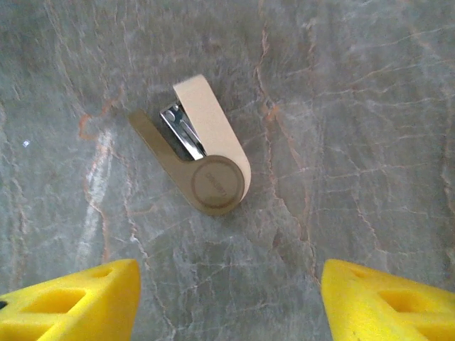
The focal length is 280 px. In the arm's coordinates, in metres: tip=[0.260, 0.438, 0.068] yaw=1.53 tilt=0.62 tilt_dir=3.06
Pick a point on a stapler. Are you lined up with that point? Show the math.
Stapler: at (206, 160)
Where the gripper would land if it went straight down: (228, 253)
Gap right in the picture ≈ -0.011 m
Gap up in the picture ≈ 0.043 m
Picture right, in the arm's axes = (cos(yaw), sin(yaw)) = (cos(1.53), sin(1.53)) = (0.041, 0.999)
Picture up, in the arm's axes = (-sin(yaw), cos(yaw)) = (-0.999, 0.041)
Move = gap right * picture right + gap up * picture up = -0.011 * (0.041, 0.999) + 0.043 * (-0.999, 0.041) = (-0.043, -0.009) m
New position = tip + move = (0.260, 0.438) + (-0.043, -0.009) = (0.217, 0.429) m
Length of the move = sqrt((-0.043)^2 + (-0.009)^2) = 0.044 m
Lined up (within 0.02 m)? 0.044 >= 0.02, so no
